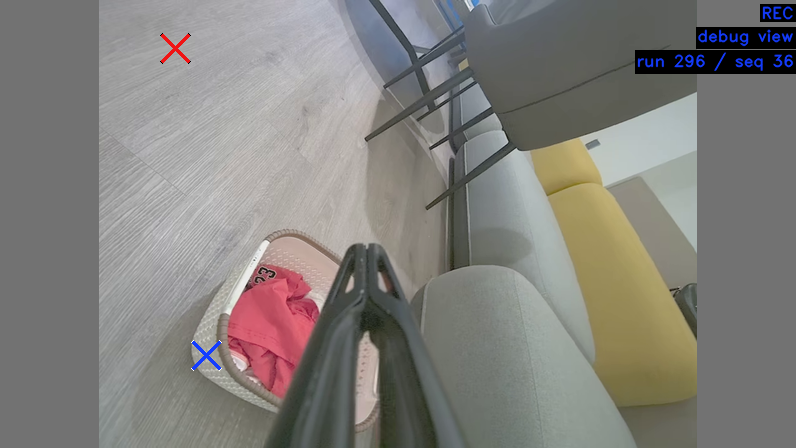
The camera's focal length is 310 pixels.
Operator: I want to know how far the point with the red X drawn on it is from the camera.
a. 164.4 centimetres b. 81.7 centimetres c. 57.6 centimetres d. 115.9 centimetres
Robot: c
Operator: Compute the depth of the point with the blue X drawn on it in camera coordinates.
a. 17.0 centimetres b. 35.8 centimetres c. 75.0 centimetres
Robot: b
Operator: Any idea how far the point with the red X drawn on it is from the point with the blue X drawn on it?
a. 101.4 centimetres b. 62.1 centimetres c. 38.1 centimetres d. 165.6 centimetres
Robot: b
